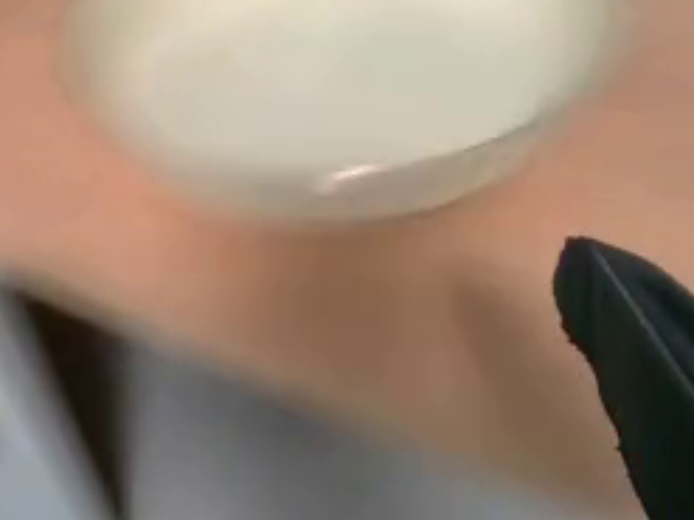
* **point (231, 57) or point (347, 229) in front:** point (347, 229)
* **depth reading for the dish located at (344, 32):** 28cm
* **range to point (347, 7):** 29cm
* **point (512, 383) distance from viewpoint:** 19cm
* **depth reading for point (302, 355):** 20cm
